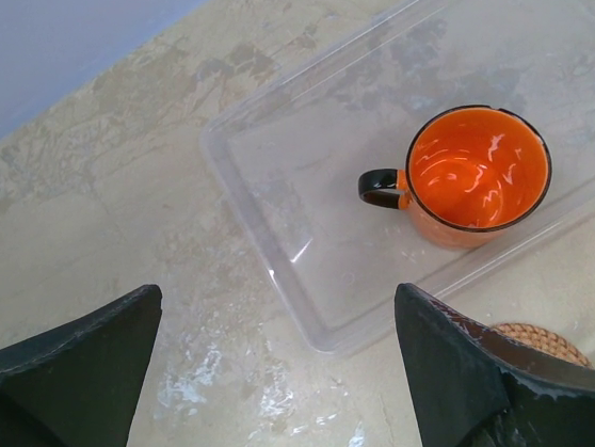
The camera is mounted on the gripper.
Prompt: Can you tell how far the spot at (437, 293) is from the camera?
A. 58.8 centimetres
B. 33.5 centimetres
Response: B

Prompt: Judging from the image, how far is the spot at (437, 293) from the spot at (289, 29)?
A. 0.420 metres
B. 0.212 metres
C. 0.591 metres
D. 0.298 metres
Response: D

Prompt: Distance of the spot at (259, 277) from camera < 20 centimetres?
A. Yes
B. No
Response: B

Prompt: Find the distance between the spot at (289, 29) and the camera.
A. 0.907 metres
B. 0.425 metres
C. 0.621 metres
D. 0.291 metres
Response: B

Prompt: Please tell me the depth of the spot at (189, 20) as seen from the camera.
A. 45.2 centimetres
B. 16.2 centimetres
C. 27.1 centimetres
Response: A

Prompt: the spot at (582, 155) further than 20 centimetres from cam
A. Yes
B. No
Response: A

